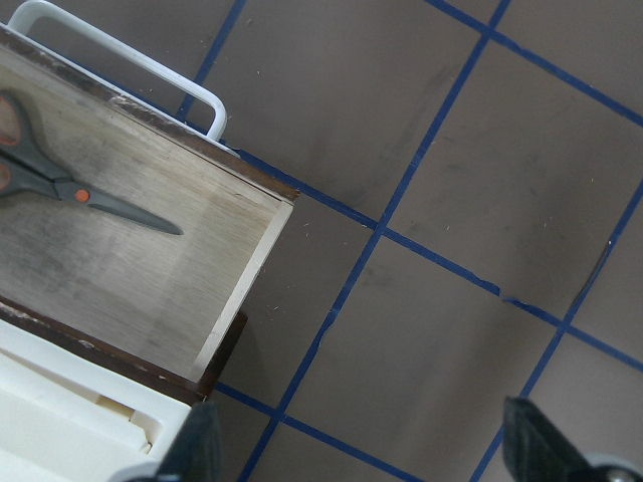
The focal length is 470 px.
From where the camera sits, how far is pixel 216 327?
0.337 metres

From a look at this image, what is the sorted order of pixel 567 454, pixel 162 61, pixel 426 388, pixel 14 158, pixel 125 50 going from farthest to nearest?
pixel 426 388 → pixel 162 61 → pixel 14 158 → pixel 125 50 → pixel 567 454

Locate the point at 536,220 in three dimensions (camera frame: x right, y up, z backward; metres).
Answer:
(0.236, 0.025, -0.517)

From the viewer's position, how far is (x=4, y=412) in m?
0.233

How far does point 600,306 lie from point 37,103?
0.594 metres

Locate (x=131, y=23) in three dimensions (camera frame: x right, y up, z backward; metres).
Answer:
(-0.199, 0.227, -0.482)

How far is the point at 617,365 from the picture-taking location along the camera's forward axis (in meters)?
0.536

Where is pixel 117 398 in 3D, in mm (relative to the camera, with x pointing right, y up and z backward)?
(-123, -93, -278)

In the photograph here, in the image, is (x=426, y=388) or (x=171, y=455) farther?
(x=426, y=388)

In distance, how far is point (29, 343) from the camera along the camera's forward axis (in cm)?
28.3

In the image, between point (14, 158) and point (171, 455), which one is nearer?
point (171, 455)

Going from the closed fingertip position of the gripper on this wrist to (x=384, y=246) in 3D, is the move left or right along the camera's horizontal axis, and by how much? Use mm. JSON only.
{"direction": "right", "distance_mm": 55}

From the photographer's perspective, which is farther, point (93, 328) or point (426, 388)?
point (426, 388)

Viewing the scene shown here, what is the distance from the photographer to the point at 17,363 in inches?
10.40

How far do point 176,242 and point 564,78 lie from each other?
0.437 metres

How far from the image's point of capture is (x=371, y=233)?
51.1 cm

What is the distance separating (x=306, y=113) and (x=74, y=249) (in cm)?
26.2

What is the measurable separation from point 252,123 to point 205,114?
0.165 feet

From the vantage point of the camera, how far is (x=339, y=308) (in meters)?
0.518

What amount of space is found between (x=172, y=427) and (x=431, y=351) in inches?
12.95

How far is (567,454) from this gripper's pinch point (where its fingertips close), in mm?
68

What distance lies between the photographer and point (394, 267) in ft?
1.692

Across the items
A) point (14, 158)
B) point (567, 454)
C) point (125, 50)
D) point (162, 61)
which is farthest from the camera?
point (162, 61)

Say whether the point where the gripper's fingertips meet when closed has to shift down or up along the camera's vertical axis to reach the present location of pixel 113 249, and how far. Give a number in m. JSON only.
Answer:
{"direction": "up", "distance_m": 0.052}

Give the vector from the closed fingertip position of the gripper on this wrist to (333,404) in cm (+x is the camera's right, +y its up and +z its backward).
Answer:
(-0.1, -12.5, -36.7)

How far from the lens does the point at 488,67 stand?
499 mm

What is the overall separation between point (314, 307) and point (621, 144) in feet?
1.257
